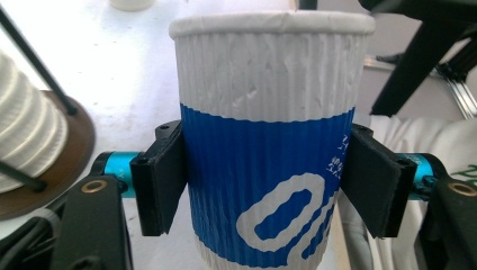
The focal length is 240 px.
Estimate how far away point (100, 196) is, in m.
0.06
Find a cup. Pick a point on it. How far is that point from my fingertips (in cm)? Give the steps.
Where the fingertips would meet: at (261, 148), depth ~ 11.2 cm
Cup: at (270, 169), depth ~ 6.8 cm
Ahead = object depth - fingertip depth = 6.8 - 11.2 = -4.4 cm
Right of the fingertips ~ -0.2 cm
Down from the fingertips ~ 0.3 cm
Distance = sqrt(ahead**2 + right**2 + down**2) = sqrt((-4.4)**2 + (-0.2)**2 + 0.3**2) = 4.4 cm
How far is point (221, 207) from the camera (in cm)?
7.8
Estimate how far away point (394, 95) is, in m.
0.43
